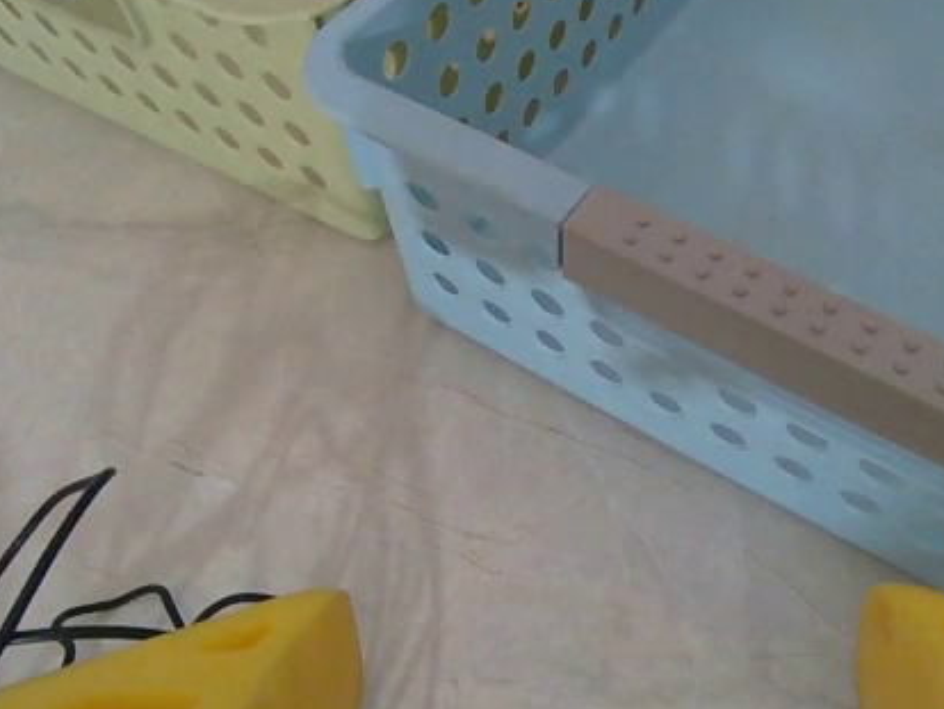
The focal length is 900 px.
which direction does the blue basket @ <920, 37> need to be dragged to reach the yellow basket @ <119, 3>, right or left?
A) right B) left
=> B
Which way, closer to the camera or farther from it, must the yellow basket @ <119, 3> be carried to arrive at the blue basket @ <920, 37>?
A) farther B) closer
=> A
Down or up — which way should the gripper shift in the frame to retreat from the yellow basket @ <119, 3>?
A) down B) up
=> A
